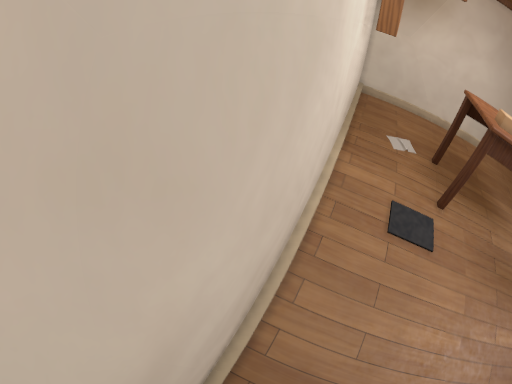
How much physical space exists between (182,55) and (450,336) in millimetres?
1466

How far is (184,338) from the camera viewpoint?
27.3 cm

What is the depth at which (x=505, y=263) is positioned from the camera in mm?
919

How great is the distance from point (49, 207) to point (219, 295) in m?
0.330

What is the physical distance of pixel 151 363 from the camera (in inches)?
7.86

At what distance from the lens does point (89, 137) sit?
76mm

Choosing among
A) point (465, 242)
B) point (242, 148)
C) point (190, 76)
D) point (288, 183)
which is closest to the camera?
point (190, 76)

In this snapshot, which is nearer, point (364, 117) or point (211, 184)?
point (211, 184)

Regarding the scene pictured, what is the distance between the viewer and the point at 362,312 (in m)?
0.866

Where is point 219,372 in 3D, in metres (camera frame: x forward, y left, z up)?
(0.641, 0.132, -0.651)

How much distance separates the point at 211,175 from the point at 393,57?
9.296 feet

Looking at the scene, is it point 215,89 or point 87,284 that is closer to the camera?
point 87,284

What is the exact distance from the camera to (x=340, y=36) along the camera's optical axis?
450 millimetres

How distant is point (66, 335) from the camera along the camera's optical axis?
0.083 m

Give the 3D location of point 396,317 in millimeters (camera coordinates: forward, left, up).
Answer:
(832, -667, -596)

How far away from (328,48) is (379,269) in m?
1.041

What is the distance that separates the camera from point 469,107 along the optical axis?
1103mm

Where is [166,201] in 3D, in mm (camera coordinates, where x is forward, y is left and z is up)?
(143, 59, -6)

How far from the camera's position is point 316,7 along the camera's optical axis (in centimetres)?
23.8

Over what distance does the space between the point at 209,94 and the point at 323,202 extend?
1.223 metres

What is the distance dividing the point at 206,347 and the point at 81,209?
48.6cm

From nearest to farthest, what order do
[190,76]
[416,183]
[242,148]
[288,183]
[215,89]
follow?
1. [190,76]
2. [215,89]
3. [242,148]
4. [288,183]
5. [416,183]

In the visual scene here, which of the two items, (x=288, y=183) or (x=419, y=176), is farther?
(x=419, y=176)
